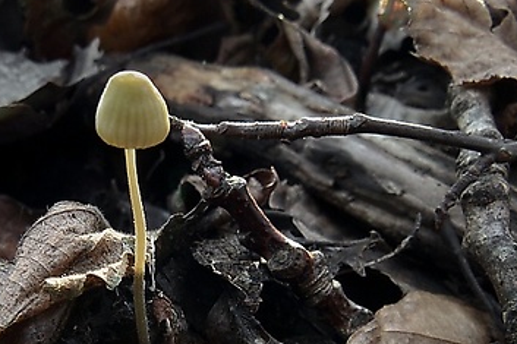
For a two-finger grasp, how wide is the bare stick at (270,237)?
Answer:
0.005 metres.
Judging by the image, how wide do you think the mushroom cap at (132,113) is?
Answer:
0.010 metres.
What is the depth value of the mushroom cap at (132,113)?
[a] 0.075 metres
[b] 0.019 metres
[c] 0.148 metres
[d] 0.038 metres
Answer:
[c]
